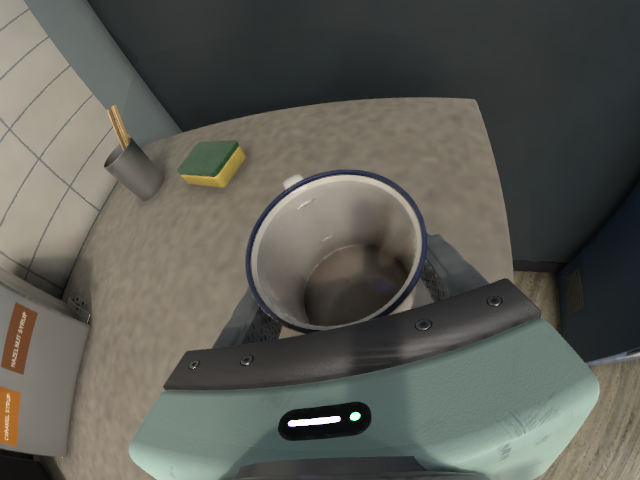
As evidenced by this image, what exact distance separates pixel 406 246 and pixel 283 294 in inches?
3.11

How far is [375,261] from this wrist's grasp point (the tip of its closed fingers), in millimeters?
26

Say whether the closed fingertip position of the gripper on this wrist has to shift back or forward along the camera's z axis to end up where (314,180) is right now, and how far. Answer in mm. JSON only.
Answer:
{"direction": "back", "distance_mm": 37}

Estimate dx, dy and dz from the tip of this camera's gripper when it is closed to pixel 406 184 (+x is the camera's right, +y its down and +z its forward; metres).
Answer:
(0.072, -0.068, 0.081)

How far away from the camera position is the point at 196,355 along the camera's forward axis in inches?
3.14

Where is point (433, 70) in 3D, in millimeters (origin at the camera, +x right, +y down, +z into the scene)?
(210, -314, 399)

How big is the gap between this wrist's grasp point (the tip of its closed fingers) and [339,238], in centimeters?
1.7

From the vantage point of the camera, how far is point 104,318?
304mm

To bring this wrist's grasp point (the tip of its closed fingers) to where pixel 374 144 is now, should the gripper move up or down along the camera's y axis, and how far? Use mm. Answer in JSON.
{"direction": "up", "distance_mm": 126}

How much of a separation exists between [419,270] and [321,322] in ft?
0.33

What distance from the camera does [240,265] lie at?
0.28 m

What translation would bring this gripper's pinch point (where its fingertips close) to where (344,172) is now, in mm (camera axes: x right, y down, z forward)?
(-5, -47, -42)

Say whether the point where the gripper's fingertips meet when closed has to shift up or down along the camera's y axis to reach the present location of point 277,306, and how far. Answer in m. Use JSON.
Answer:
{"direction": "down", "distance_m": 0.022}

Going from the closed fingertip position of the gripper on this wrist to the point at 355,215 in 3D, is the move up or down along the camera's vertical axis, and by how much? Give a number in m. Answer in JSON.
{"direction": "up", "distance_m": 0.026}

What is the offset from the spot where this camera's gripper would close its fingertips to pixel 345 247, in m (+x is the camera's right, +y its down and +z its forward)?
(0.002, -0.005, 0.023)

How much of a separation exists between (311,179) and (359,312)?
0.311 feet

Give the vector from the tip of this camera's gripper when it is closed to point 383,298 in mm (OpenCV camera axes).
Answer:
(26, 30, -6)

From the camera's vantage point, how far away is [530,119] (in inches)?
15.87

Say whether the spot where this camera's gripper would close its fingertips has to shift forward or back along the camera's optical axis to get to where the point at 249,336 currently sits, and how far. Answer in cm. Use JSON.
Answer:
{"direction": "back", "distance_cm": 7.8}

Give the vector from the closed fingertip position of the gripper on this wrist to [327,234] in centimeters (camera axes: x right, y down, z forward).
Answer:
(-1.3, -1.4, 0.4)
